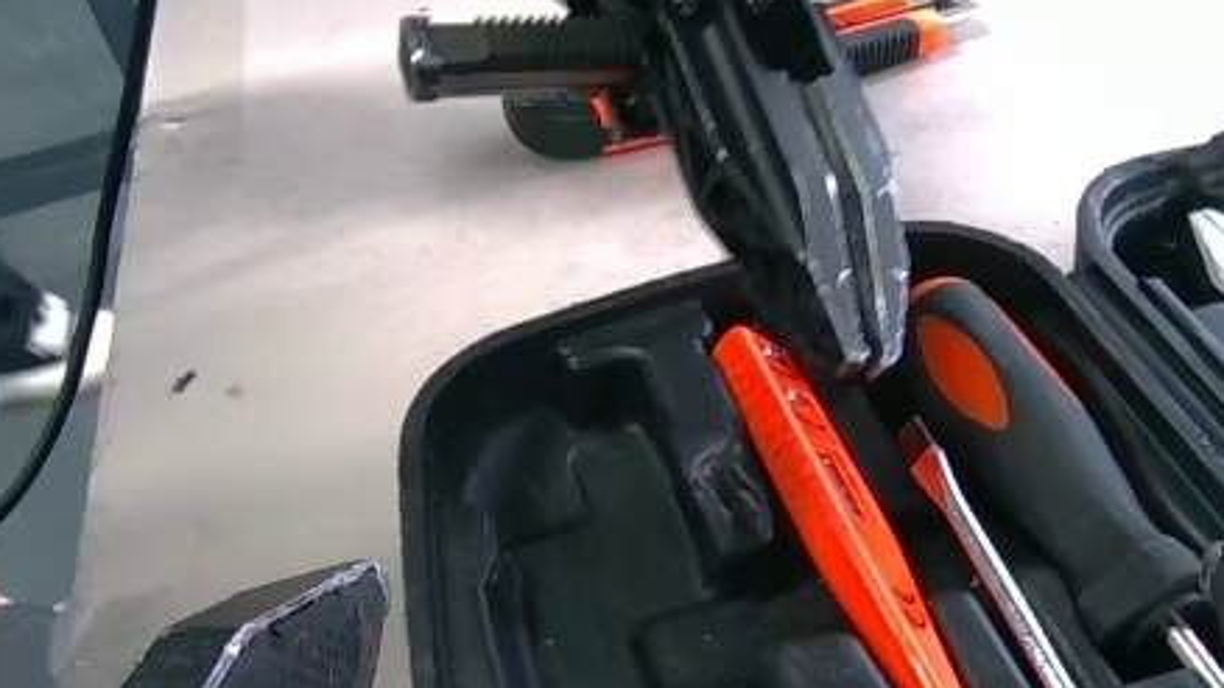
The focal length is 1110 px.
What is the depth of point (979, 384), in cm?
21.0
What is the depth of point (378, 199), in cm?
31.0
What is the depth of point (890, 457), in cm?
21.5
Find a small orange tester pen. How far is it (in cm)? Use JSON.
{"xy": [864, 569], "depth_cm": 19.0}
